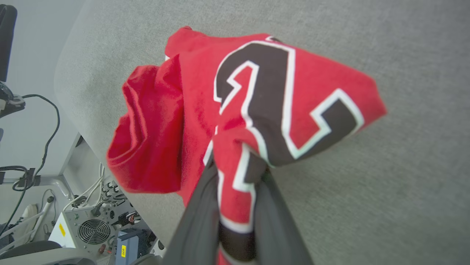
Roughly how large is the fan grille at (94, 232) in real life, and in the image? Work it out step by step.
Physical size: about 8.0 cm
Edge pixels: (94, 219), (94, 244)
Apparent size = 244 - 219 = 25 px
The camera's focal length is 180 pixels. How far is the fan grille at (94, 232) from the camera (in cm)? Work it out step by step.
Distance = focal length * physical size / apparent size = 180 * 8.0 / 25 = 57.6 cm
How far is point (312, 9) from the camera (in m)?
0.160
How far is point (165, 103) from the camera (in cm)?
15.2
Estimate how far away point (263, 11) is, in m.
0.183
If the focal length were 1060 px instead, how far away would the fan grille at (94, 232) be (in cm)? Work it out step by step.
Distance = focal length * physical size / apparent size = 1060 * 8.0 / 25 = 339.2 cm
